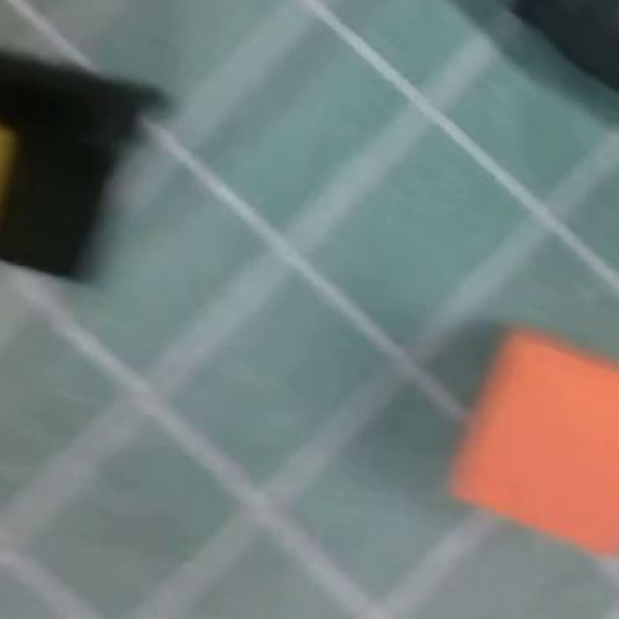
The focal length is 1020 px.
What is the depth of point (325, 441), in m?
0.271
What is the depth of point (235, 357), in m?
0.275
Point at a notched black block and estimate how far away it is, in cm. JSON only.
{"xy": [58, 162], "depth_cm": 26.0}
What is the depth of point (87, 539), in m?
0.274
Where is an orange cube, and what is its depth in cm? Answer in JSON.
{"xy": [553, 442], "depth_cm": 22.8}
